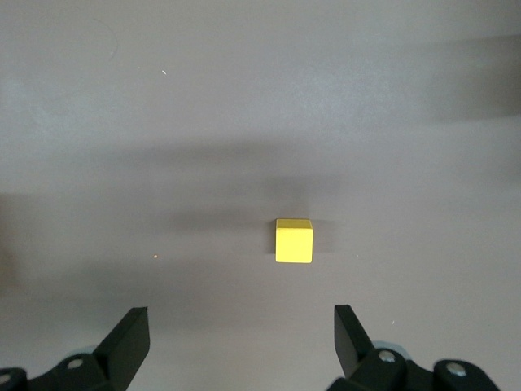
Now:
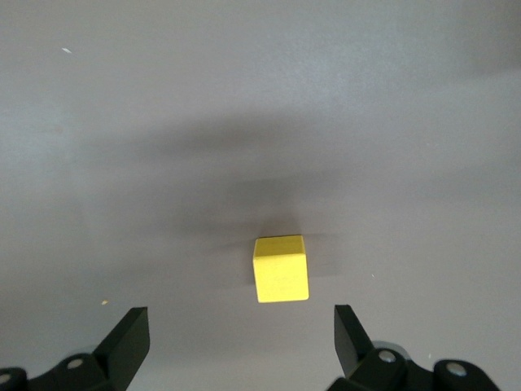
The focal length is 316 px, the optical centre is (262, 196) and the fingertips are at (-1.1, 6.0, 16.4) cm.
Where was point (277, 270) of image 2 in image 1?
[291, 239]
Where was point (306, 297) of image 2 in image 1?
[310, 261]
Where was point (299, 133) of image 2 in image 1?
[314, 148]
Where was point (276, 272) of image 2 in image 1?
[291, 241]
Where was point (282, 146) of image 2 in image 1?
[301, 154]
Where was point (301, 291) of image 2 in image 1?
[307, 256]
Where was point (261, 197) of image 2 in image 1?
[283, 188]
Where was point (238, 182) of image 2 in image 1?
[267, 176]
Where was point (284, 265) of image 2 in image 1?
[297, 235]
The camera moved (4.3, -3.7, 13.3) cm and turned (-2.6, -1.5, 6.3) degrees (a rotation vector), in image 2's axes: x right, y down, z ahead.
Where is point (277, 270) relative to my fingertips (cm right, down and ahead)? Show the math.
Match in image 1: (291, 239)
Lens distortion: small
With the camera's turn undone = (291, 239) rotated by (2.6, 1.5, -6.3) degrees = (303, 221)
Parallax in y = 221 − 270 = -49 px
Pixels from centre = 221 − 196 = 25 px
Depth = (focal length × move down − pixels from centre × move ahead) / parallax = (316 × (-3.7) − 25 × 13.3) / (-49) = (-1169.2 − 332.5) / (-49) = -1501.7 / (-49) = 30.6 cm
Right of the camera = (x − centre x) × depth / focal length = (277 − 262) × 30.6 / 316 = 1.5 cm
Down from the camera = (y − centre y) × depth / focal length = (270 − 196) × 30.6 / 316 = 7.2 cm
Offset = (right, down, depth) − fingertips = (1.5, 7.2, 30.6) − (-1.1, 6.0, 16.4) = (2.6, 1.2, 14.2) cm
Would closing now pinch that exact spot? no
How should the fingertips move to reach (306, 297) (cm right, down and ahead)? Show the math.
Match in image 1: (310, 261)
Lens distortion: small
With the camera's turn undone = (310, 261) rotated by (2.6, 1.5, -6.3) degrees = (324, 240)
Parallax in y = 240 − 297 = -57 px
Pixels from centre = 240 − 196 = 44 px
Depth = (focal length × move down − pixels from centre × move ahead) / parallax = (316 × (-3.7) − 44 × 13.3) / (-57) = (-1169.2 − 585.2) / (-57) = -1754.4 / (-57) = 30.8 cm
Right of the camera = (x − centre x) × depth / focal length = (306 − 262) × 30.8 / 316 = 4.3 cm
Down from the camera = (y − centre y) × depth / focal length = (297 − 196) × 30.8 / 316 = 9.8 cm
Offset = (right, down, depth) − fingertips = (4.3, 9.8, 30.8) − (-1.1, 6.0, 16.4) = (5.4, 3.8, 14.4) cm
Would closing now pinch that exact spot? no
